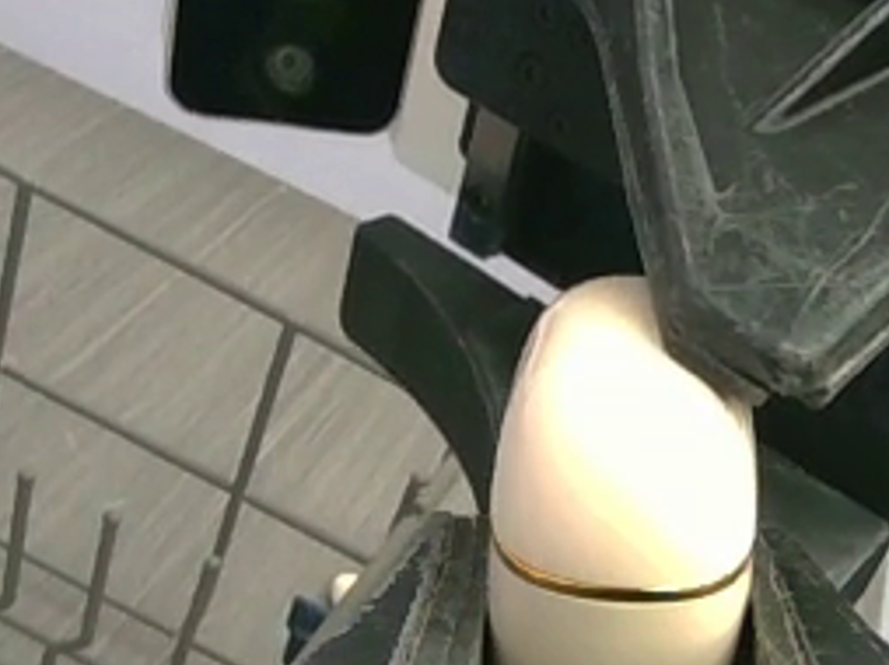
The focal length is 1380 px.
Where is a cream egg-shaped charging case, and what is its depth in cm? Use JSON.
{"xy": [628, 463], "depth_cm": 10.9}
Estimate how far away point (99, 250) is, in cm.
65.3
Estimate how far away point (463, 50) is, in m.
0.217
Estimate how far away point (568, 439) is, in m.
0.110
